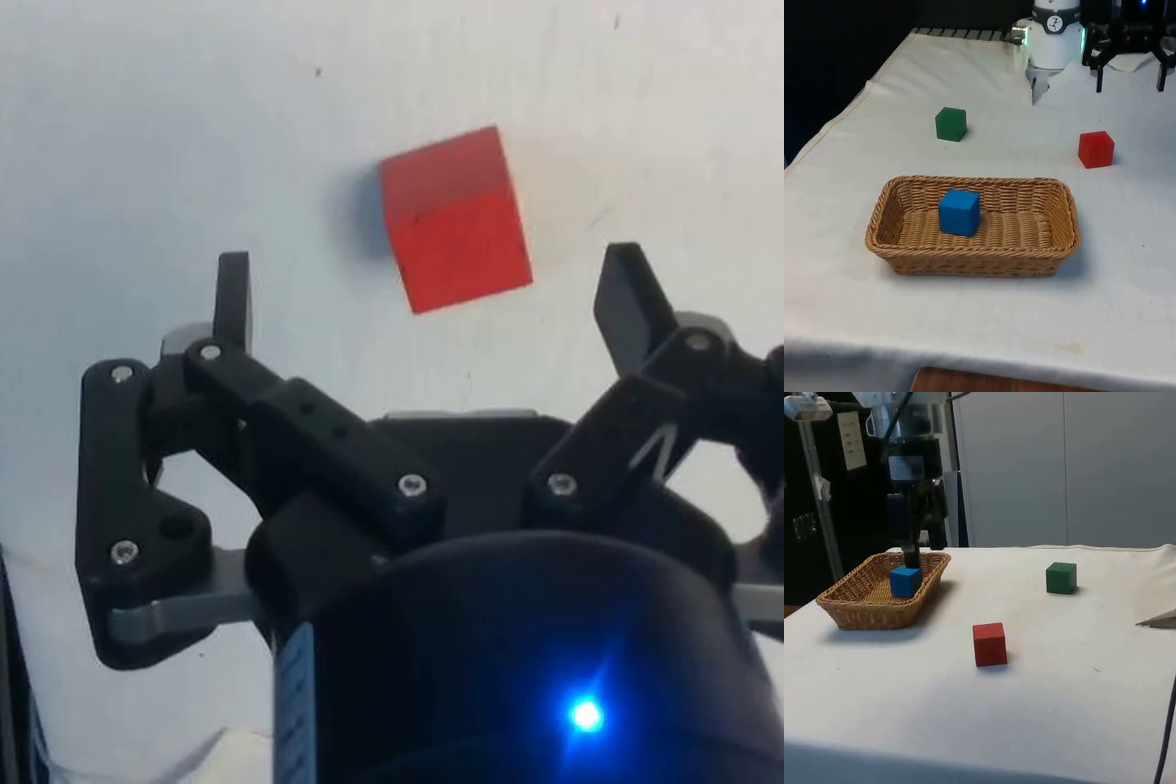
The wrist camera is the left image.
Before I do anything, I need to know how wide the red block seen at [456, 220] is. Answer in cm. Round it. 5
What depth does the camera see the red block seen at [456, 220] at? Answer in cm. Round it. 38
